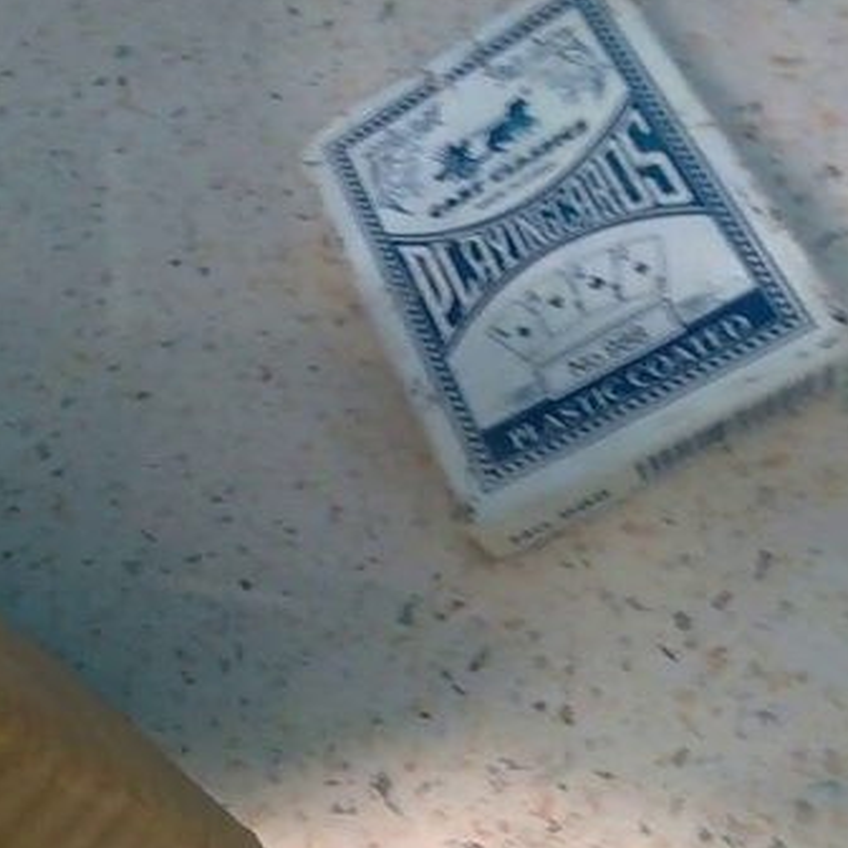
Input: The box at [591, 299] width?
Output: 64 millimeters
